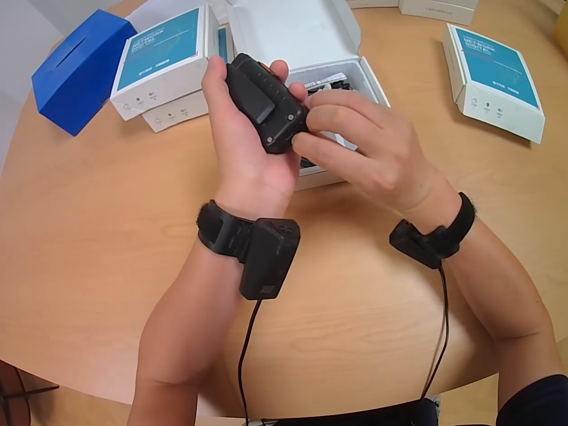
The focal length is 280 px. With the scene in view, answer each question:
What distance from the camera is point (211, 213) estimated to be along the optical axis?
22.4 centimetres

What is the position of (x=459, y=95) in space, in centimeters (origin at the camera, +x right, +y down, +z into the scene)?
(28.3, -18.9, 35.2)

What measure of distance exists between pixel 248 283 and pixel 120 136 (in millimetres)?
429

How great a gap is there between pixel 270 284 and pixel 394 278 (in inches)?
7.45

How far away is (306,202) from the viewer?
1.225 ft

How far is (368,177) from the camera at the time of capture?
0.198 meters

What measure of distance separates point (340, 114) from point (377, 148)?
3.6 cm

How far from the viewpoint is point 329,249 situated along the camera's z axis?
1.134 ft

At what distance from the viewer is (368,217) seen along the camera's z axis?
0.350 metres

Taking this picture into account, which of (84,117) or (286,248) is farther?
(84,117)

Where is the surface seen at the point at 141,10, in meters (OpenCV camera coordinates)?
(-0.399, -0.619, 0.591)

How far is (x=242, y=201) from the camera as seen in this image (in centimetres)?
22.3

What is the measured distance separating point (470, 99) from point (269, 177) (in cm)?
34.9

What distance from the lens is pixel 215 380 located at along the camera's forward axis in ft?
1.037

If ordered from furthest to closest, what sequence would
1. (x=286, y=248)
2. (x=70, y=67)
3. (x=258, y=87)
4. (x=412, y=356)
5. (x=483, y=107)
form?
(x=70, y=67), (x=483, y=107), (x=412, y=356), (x=258, y=87), (x=286, y=248)

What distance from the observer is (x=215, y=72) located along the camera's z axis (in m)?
0.220

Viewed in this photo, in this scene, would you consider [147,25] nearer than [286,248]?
No

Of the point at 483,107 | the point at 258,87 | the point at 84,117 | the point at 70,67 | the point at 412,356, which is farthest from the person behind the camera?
the point at 84,117

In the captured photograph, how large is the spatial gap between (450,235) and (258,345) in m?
0.262

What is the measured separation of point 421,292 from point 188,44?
1.550 ft

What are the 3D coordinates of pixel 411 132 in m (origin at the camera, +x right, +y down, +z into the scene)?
(0.105, -0.066, 0.205)

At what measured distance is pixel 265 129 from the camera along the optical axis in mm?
230

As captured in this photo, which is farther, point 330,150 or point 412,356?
point 412,356
